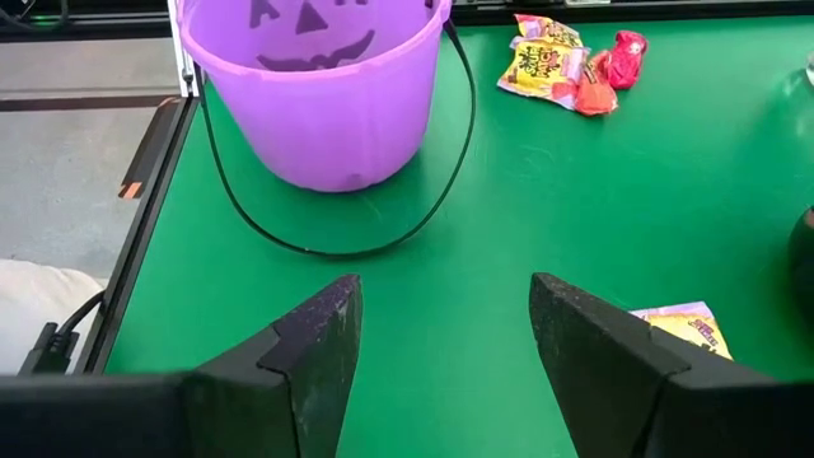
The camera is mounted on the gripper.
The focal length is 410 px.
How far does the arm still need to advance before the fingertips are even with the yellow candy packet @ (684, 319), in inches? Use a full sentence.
In the pointing direction, the distance still to close between the jaws and the yellow candy packet @ (684, 319) is 5.6 inches.
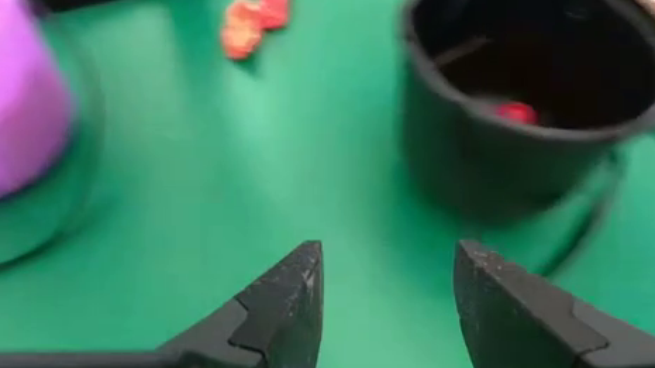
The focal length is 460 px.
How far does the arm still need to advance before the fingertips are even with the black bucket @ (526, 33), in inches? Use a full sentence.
In the pointing direction, the distance still to close between the jaws and the black bucket @ (526, 33) is 11.7 inches.
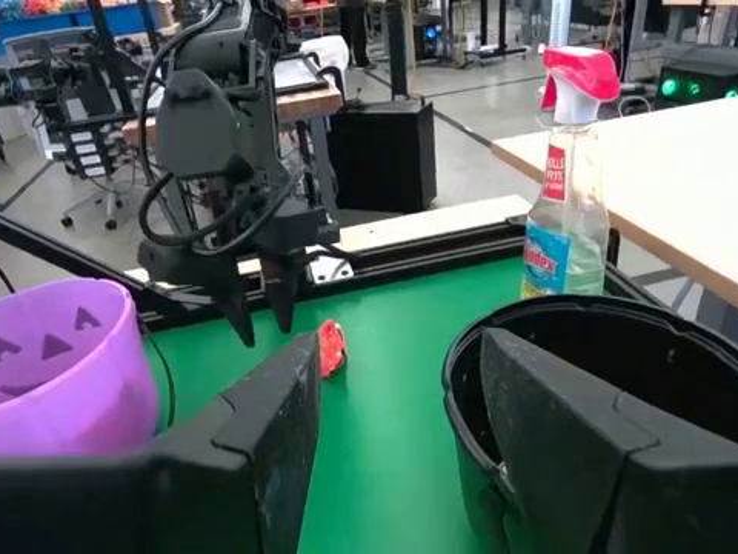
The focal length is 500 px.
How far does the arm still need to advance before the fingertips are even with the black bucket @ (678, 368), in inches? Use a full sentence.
In the pointing direction, the distance still to close between the jaws and the black bucket @ (678, 368) is 7.3 inches.
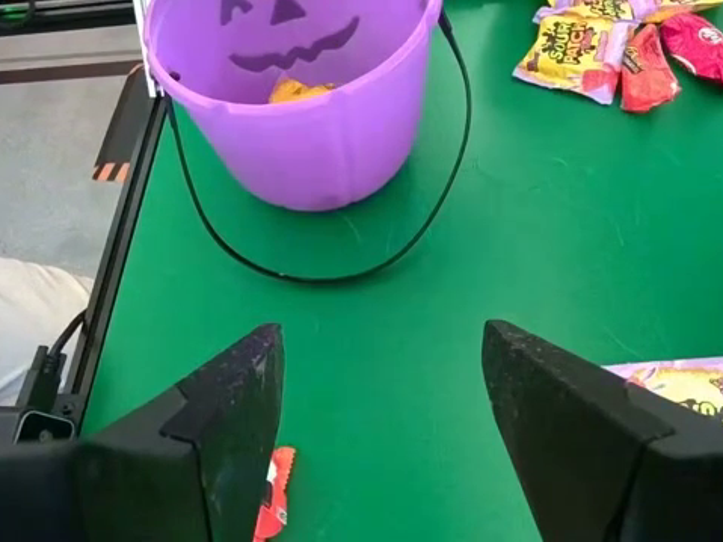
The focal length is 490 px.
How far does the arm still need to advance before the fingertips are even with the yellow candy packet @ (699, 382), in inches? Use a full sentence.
In the pointing direction, the distance still to close between the jaws and the yellow candy packet @ (699, 382) is 5.6 inches.
